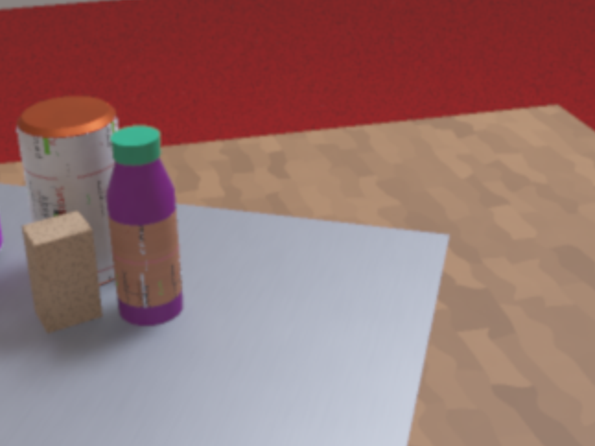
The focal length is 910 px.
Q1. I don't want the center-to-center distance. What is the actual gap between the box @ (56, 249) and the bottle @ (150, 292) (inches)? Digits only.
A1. 0.4

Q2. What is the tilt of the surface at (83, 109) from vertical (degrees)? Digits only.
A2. 90

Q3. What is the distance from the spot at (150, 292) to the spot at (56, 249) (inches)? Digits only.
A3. 2.6

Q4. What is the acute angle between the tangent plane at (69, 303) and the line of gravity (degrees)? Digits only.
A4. 0

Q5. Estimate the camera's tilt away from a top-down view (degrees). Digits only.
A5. 61

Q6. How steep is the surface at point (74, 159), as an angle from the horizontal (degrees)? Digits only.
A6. 90

